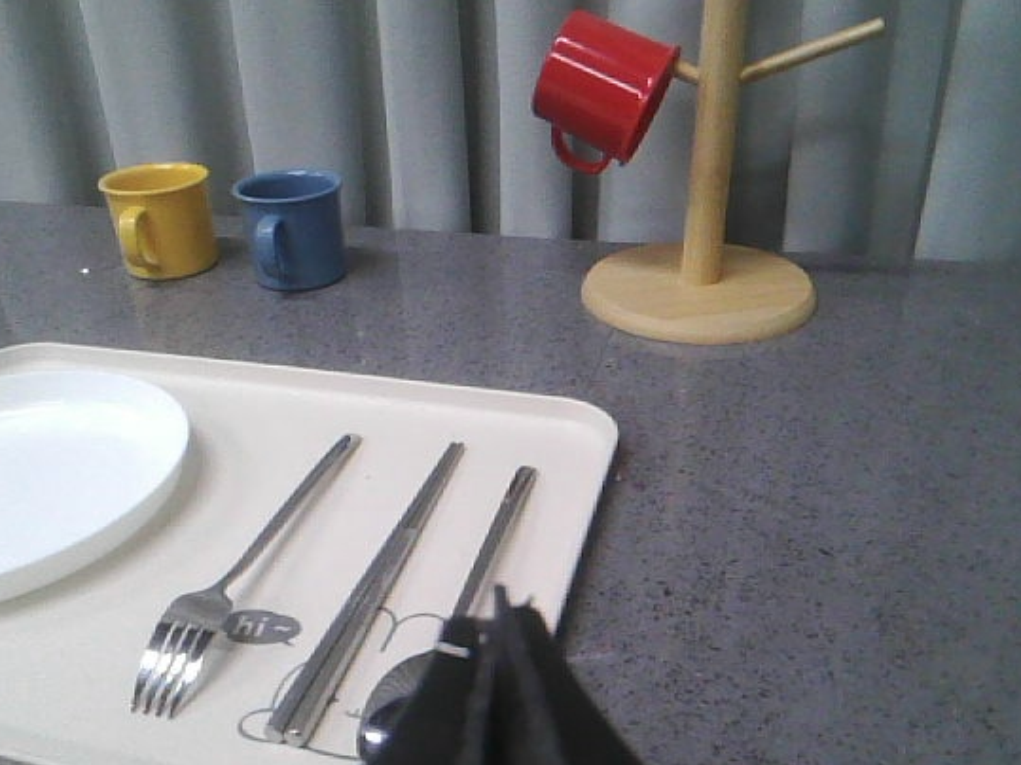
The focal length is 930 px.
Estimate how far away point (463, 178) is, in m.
0.744
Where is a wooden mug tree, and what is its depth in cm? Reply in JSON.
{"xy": [701, 290], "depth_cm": 59.4}
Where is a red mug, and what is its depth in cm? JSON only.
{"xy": [605, 76], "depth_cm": 53.7}
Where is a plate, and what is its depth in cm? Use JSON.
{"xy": [16, 478], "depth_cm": 45.0}
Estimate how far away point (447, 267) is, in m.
0.679
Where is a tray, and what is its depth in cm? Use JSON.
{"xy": [19, 682], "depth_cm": 33.7}
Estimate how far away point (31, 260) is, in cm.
72.0
